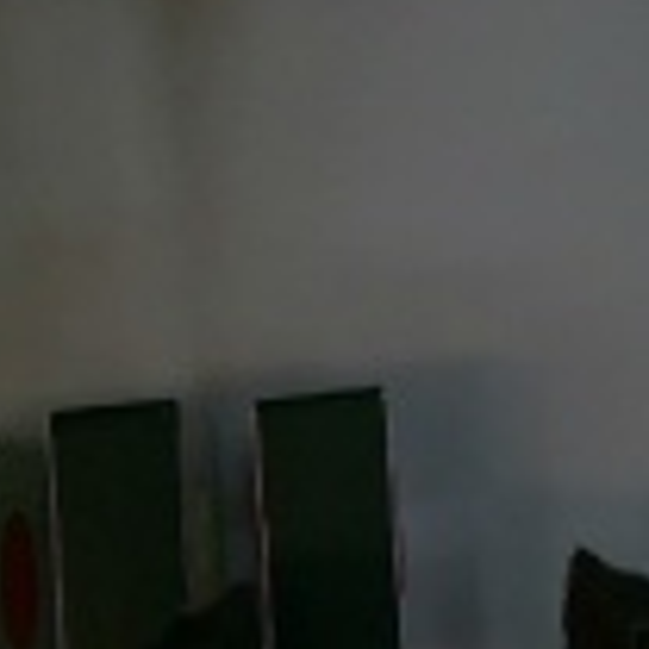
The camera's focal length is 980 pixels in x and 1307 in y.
[request] From where this photo was taken, how far away is the spot at pixel (59, 283)? Answer in mm. A rough figure will do.
[reply] 194 mm
[request] From where this photo was taken, how far away is the spot at pixel (508, 383)? Answer in mm. A rough figure will do.
[reply] 188 mm
[request] From where this photo was taken, how far away is the spot at pixel (483, 177)? Answer in mm. A rough figure will do.
[reply] 192 mm
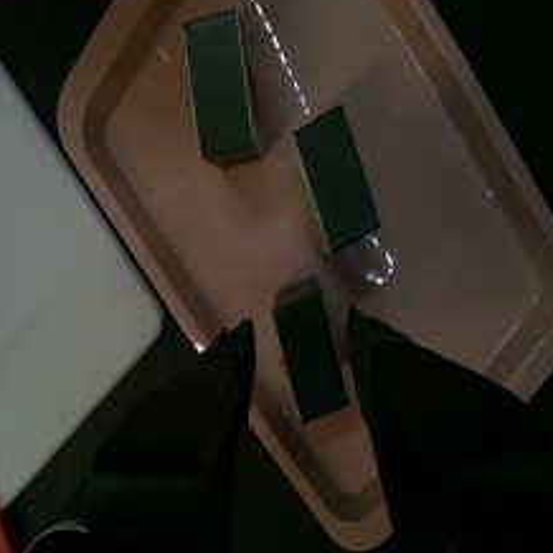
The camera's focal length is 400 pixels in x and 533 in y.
[request] From where this photo was taken, how far away is the spot at pixel (396, 361)? Answer in mm. A rough figure will do.
[reply] 102 mm
[request] From where this photo was taken, how far away is the spot at pixel (343, 292)? Answer in mm. A rough figure will do.
[reply] 209 mm
[request] From where this photo was taken, how far away is the spot at pixel (290, 412)? Answer in mm. A rough figure will do.
[reply] 215 mm
